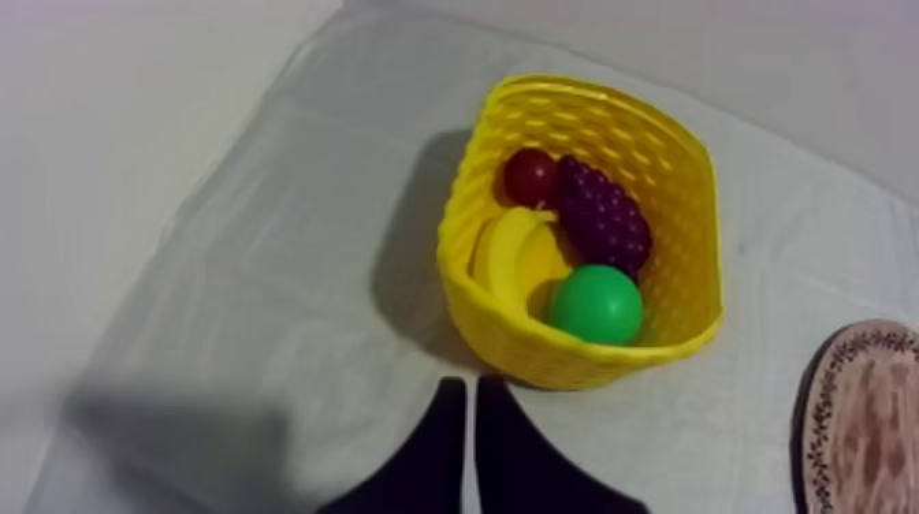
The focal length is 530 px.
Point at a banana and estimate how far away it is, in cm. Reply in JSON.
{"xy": [510, 252], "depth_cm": 40.3}
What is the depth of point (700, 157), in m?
0.38
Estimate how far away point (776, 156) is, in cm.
53.0
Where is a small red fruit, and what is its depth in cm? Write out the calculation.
Location: (531, 177)
Edge pixels: (529, 148), (529, 207)
Size in the image = 207 - 148 = 59 px
Real size ≈ 5.0 cm
Distance = focal length × real size / size in the image = 530 × 5.0 / 59 = 44.9 cm
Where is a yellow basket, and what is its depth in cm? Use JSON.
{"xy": [547, 358], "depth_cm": 29.8}
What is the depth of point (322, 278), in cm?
39.9
